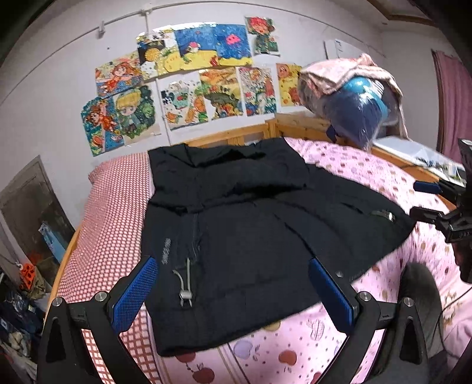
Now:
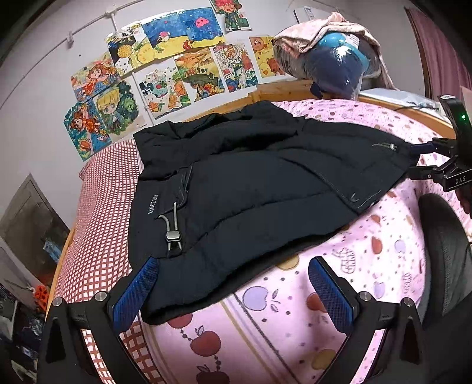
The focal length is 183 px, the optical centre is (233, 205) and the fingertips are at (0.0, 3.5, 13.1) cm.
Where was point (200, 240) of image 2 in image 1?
[209, 302]
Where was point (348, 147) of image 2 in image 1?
[348, 213]
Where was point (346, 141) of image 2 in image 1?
[349, 205]
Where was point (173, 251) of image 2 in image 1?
[184, 306]
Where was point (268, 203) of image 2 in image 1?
[268, 280]
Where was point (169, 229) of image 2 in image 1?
[183, 287]
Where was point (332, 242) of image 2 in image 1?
[310, 311]
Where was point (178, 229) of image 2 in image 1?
[191, 289]
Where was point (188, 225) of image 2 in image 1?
[198, 286]
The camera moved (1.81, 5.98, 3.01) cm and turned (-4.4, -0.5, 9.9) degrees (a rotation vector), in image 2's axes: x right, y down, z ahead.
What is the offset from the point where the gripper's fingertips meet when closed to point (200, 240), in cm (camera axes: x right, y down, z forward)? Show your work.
In image 1: (209, 302)
Lens distortion: too large to triangulate
Depth by eye ≈ 13.8 cm
Right of the camera = (x - centre x) * depth / focal length = (200 - 233) * 13.8 / 183 = -2.5 cm
Down from the camera = (y - centre y) * depth / focal length = (240 - 205) * 13.8 / 183 = 2.6 cm
Offset = (right, down, depth) - fingertips = (-2.5, 2.6, 13.8) - (0.0, 3.5, 13.1) = (-2.5, -0.9, 0.7) cm
Between the fingers? maybe
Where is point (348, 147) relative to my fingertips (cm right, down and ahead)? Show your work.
In image 1: (348, 213)
Lens distortion: too large to triangulate
Depth by eye ≈ 22.4 cm
Right of the camera ≈ 17.4 cm
Down from the camera ≈ -8.8 cm
Offset = (right, down, depth) - fingertips = (17.4, -8.8, 22.4) - (0.0, 3.5, 13.1) = (17.4, -12.3, 9.3) cm
Between the fingers? no
